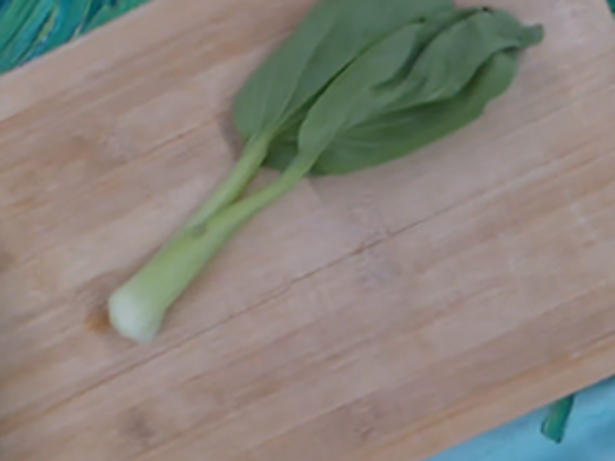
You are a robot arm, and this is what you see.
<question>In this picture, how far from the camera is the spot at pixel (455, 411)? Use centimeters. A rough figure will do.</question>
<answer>I'd say 42 cm.</answer>
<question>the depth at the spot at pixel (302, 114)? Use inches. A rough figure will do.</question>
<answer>Maybe 16 in.</answer>
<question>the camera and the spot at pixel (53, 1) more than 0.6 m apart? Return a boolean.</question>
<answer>false</answer>
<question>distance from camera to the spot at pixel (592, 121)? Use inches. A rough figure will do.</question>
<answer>It's 16 in away.</answer>
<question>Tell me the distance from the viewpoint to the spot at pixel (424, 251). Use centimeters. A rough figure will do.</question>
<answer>Its depth is about 42 cm.</answer>
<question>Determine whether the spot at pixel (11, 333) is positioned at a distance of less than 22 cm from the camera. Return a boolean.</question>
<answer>false</answer>
